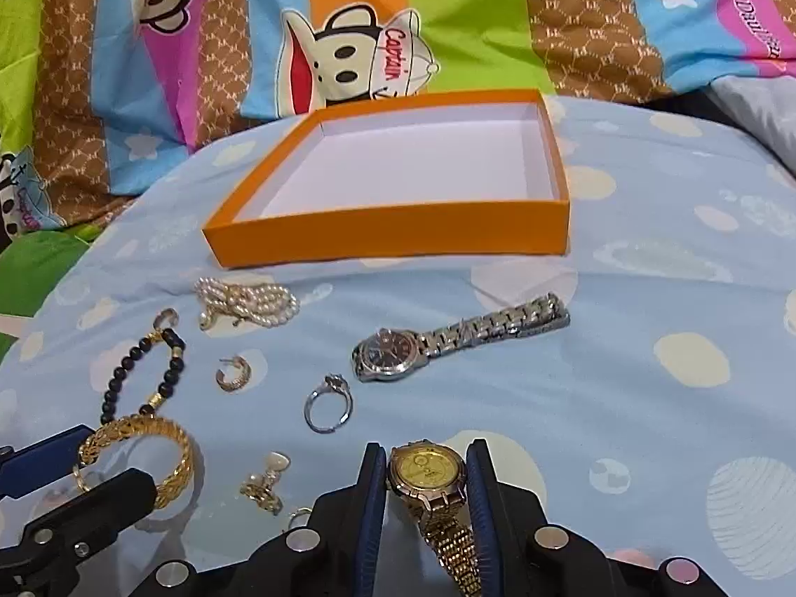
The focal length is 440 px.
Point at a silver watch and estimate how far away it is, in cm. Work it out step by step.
Location: (461, 332)
Edges: (353, 365), (559, 300)
Apparent size = sqrt((559 - 353)**2 + (365 - 300)**2) = 216 px
Real size ~ 9.0 cm
Depth = focal length * real size / apparent size = 440 * 9.0 / 216 = 18.3 cm
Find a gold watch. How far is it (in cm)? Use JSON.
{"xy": [429, 475], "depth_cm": 11.4}
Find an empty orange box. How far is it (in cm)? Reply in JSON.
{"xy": [390, 230], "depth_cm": 21.5}
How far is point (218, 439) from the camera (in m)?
0.170
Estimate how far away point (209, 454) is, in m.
0.166
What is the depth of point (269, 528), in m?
0.140
